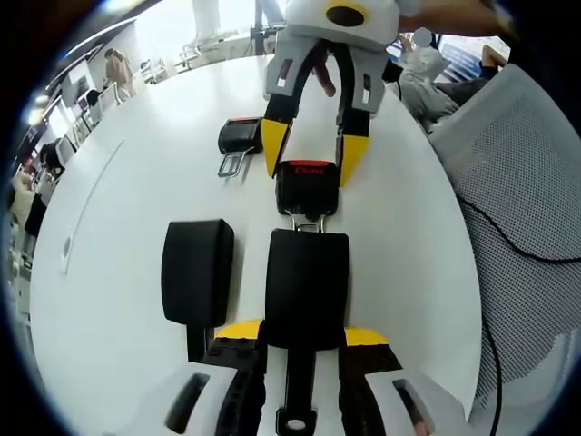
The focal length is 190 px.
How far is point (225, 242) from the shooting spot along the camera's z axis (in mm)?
129

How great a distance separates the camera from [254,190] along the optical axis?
17.5 centimetres

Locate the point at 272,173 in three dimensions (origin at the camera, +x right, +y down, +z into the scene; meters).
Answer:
(-0.022, -0.051, 0.159)

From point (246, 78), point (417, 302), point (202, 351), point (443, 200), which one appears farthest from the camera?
point (246, 78)

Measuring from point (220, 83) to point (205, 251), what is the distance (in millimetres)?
408

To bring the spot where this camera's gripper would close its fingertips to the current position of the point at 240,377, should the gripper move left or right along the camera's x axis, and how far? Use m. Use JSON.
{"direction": "left", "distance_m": 0.026}

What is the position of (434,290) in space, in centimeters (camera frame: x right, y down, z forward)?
(12.4, 5.2, 13.8)

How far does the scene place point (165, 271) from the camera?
0.11 meters

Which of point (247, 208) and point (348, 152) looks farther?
point (247, 208)

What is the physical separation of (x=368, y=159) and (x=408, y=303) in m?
0.16

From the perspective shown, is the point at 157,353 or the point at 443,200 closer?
the point at 157,353

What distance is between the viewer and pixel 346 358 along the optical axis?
0.233 ft

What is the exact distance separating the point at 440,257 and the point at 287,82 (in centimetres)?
21.0

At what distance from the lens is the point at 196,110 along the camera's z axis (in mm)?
250

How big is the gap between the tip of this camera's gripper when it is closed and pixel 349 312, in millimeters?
39

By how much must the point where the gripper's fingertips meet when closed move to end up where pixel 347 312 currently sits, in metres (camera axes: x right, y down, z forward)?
(0.033, 0.002, 0.017)

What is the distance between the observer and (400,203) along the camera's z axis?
0.17 m

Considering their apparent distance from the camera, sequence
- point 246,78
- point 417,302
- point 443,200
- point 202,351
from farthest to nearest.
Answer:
1. point 246,78
2. point 443,200
3. point 417,302
4. point 202,351

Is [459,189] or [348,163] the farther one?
[459,189]

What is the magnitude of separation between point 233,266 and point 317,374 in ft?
0.35

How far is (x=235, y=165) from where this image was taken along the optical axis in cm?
18.4

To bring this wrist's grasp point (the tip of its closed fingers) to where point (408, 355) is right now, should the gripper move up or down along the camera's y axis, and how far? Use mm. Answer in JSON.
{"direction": "down", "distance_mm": 43}

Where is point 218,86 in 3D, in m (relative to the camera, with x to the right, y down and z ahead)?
(-0.170, -0.309, 0.293)

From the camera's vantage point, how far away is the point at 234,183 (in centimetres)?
17.9

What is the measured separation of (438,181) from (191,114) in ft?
1.28

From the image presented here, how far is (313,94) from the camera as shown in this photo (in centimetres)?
26.3

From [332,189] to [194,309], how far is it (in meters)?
0.13
